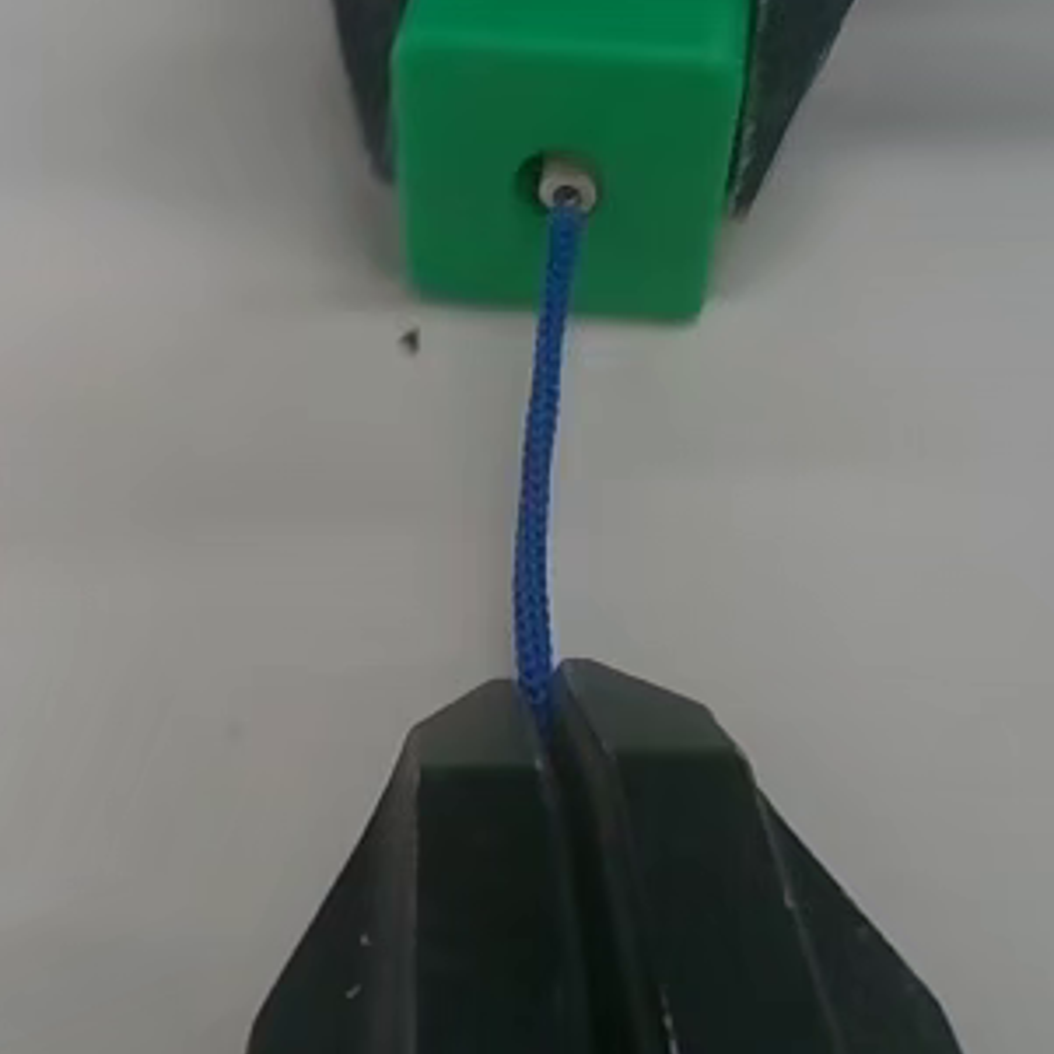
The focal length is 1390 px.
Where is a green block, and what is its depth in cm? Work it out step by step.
Position in the image: (579, 5)
Opposite edges: (392, 72), (741, 104)
Apparent size = sqrt((741 - 392)^2 + (104 - 72)^2) = 350 px
Physical size: about 2.9 cm
Distance = focal length * physical size / apparent size = 1390 * 2.9 / 350 = 11.5 cm
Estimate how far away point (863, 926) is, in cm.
7.0
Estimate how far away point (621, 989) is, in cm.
6.7
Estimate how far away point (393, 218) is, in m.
0.140
